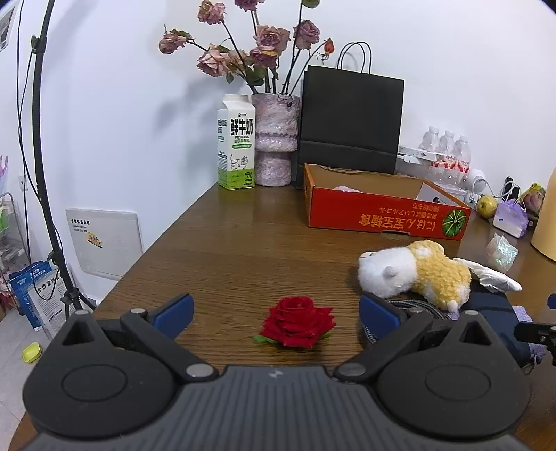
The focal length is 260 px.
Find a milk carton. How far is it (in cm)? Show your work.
Position in the image: (236, 142)
Edges: (217, 141), (255, 141)
Size in the image = 255 - 217 = 38 px
Real size ≈ 9.1 cm
Depth = focal length × real size / size in the image = 260 × 9.1 / 38 = 62.3 cm
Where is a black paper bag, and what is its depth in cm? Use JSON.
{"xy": [351, 121], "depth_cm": 57.6}
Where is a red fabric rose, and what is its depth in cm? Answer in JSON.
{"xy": [297, 326], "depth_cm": 19.2}
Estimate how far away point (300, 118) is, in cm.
60.5
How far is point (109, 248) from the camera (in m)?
0.911
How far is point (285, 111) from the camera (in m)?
0.570
